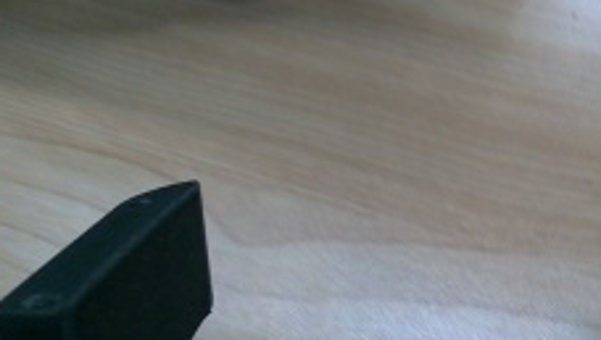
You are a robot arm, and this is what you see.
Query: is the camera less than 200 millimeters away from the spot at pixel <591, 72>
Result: Yes.
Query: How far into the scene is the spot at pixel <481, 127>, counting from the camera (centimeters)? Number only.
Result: 14.2
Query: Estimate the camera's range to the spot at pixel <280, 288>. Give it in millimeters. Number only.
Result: 127
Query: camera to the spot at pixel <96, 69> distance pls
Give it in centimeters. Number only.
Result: 17.4
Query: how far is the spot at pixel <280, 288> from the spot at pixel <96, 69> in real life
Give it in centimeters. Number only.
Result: 8.9
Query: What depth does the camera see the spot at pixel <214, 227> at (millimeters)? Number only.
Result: 138
